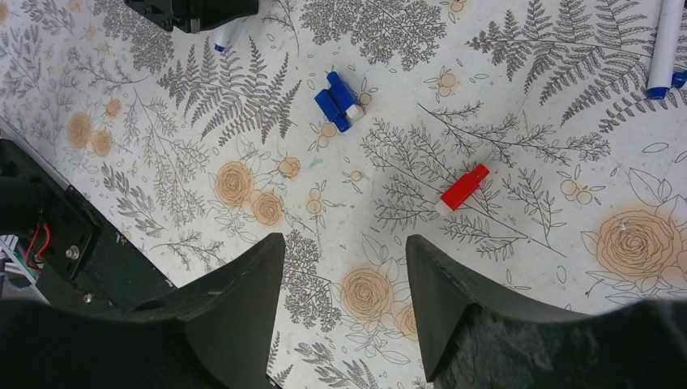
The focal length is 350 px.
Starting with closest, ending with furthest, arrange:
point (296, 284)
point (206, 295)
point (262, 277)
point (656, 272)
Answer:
point (206, 295)
point (262, 277)
point (656, 272)
point (296, 284)

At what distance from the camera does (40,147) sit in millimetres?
401

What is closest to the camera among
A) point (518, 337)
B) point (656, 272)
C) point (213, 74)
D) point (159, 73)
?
point (518, 337)

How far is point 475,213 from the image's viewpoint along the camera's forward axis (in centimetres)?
23.6

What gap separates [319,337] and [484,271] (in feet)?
0.438

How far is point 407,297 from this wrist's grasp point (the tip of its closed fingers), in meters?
0.121

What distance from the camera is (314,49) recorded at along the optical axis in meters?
0.281

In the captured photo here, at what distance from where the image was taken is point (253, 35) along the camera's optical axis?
0.302 metres

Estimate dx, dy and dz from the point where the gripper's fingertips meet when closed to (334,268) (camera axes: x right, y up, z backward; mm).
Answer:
(-8, -35, -120)

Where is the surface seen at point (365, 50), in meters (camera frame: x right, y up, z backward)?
(0.014, 0.113, -0.266)

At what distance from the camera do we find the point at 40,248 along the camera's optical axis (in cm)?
37.9

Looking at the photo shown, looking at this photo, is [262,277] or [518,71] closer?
[262,277]

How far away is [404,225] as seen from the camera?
9.92 inches

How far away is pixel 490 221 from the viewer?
0.232 metres

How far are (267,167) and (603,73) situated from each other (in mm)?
243

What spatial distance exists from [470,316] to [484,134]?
0.618 ft

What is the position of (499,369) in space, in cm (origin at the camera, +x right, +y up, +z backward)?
(2.6, -3.0, -6.0)

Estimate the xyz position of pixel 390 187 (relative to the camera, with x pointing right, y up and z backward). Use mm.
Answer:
(32, 8, -257)

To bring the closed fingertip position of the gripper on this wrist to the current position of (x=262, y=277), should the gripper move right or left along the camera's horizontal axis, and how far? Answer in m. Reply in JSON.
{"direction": "left", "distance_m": 0.026}

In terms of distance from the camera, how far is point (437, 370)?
0.326 feet

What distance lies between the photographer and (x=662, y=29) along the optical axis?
19.9 cm

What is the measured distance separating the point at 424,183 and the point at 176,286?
24.5cm

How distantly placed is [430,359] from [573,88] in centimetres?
20.0

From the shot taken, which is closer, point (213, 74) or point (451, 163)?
point (451, 163)

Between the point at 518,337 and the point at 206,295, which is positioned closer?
the point at 518,337

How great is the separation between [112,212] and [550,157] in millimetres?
396

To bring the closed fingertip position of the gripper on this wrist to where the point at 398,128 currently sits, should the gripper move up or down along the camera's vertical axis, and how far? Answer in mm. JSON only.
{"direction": "up", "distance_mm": 69}
